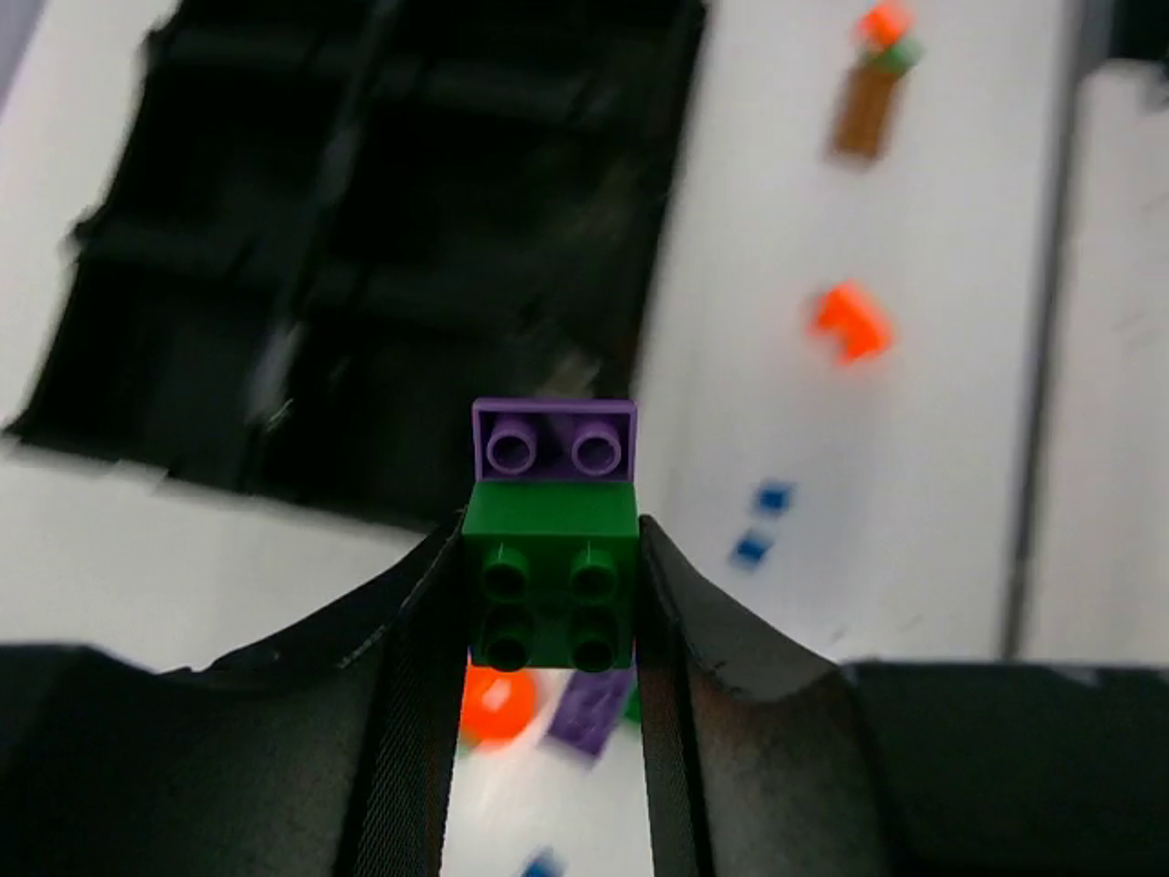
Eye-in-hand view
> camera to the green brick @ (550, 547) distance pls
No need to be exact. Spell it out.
five inches
